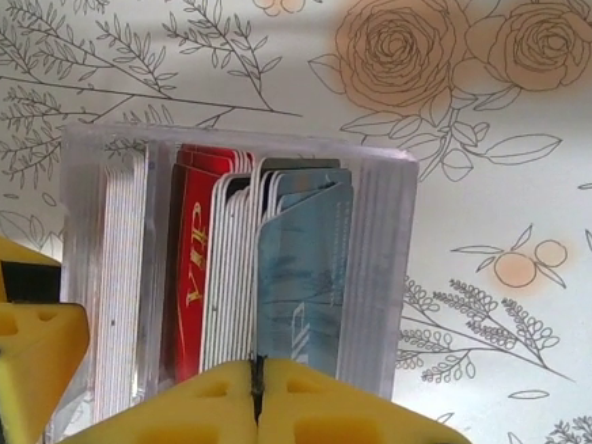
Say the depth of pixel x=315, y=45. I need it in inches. About 6.8 in.
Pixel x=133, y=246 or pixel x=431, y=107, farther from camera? Pixel x=431, y=107 is more distant.
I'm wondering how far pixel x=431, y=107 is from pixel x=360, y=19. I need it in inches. Close to 1.4 in.
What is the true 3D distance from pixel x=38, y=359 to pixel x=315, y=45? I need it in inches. It's about 4.9 in.
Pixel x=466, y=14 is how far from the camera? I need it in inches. That's 6.4 in.
